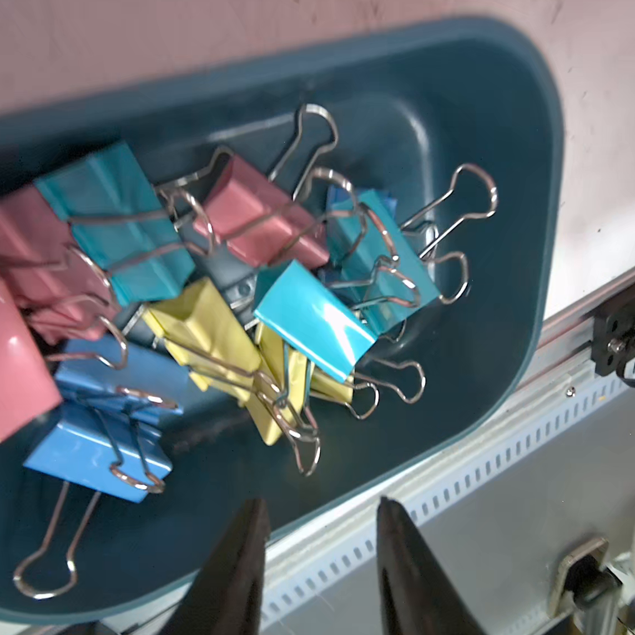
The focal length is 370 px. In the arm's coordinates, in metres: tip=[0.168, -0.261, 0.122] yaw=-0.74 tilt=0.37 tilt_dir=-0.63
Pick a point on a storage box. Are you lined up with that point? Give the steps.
Storage box: at (493, 174)
Going straight down, the gripper lands at: (248, 351)
Error right in the image ≈ 0.111 m
Error up in the image ≈ 0.069 m
Image right, in the arm's axes = (cos(yaw), sin(yaw)) = (cos(-0.74), sin(-0.74)) = (0.738, -0.674)
Image up, in the arm's axes = (-sin(yaw), cos(yaw)) = (0.674, 0.738)
Move = error right × image right + error up × image up = 0.111 × (0.738, -0.674) + 0.069 × (0.674, 0.738) = (0.128, -0.024) m
Goal = tip + move = (0.168, -0.261) + (0.128, -0.024) = (0.296, -0.285) m
Length of the move = √(0.128² + (-0.024)²) = 0.130 m
Lined up (within 0.02 m)? 0.130 ≥ 0.02, so no
